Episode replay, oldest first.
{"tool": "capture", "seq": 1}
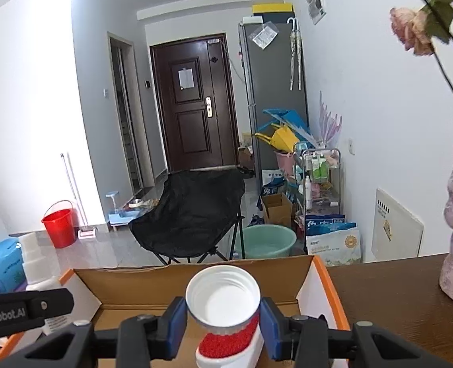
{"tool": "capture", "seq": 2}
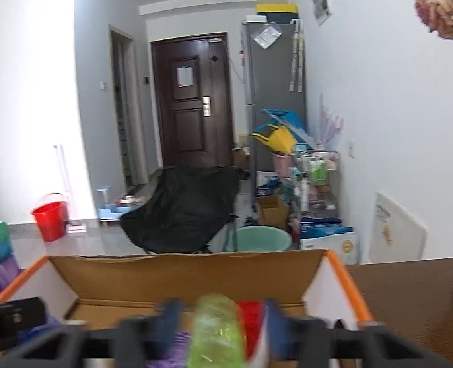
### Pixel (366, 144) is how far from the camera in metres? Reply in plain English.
Close to 1.3 m.

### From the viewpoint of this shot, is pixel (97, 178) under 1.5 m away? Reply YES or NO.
NO

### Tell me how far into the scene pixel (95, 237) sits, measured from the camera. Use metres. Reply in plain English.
Maybe 2.4 m.

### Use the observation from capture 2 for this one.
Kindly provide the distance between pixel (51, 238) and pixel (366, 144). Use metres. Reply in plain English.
That's roughly 2.6 m.

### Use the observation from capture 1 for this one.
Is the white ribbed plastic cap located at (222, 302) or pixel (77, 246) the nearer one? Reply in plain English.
The white ribbed plastic cap located at (222, 302) is in front.

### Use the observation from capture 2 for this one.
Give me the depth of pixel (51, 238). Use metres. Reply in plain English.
Approximately 2.4 m.

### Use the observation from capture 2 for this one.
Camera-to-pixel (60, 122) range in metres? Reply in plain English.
2.3 m.

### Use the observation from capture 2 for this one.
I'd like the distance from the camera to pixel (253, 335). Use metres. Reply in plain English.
It's 0.2 m away.

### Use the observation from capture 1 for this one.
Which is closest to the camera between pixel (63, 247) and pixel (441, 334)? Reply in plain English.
Pixel (441, 334) is closer.

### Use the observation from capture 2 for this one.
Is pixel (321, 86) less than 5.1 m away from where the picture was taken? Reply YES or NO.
YES

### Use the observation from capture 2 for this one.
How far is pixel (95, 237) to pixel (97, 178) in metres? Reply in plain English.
0.6 m

